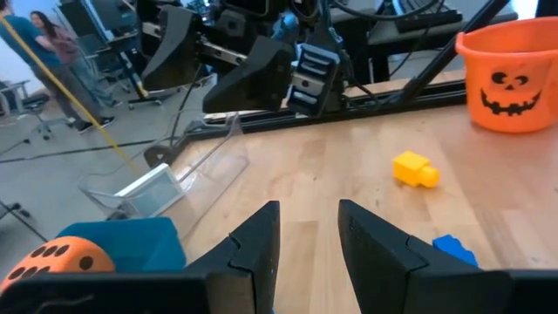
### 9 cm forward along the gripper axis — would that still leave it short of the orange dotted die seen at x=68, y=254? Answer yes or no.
Yes

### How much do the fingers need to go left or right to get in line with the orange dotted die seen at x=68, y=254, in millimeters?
Close to 258 mm to the left.

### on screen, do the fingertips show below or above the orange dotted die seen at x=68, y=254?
The fingertips appear above the orange dotted die seen at x=68, y=254 in the picture.

